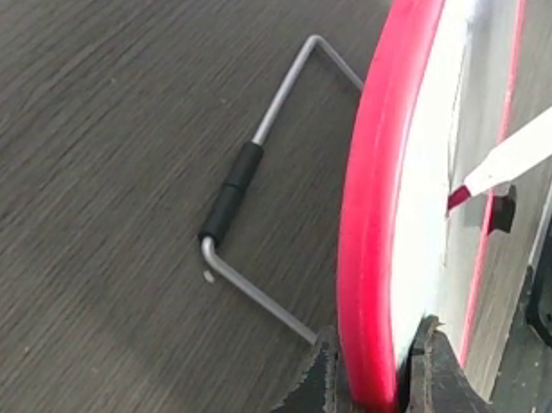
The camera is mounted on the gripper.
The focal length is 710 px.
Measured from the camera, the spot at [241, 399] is 0.282 m away.
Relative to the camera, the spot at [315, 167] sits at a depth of 0.349 m.
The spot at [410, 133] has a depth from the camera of 0.096 m.
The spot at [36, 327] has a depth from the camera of 0.238 m.
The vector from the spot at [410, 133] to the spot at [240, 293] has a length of 0.209 m.
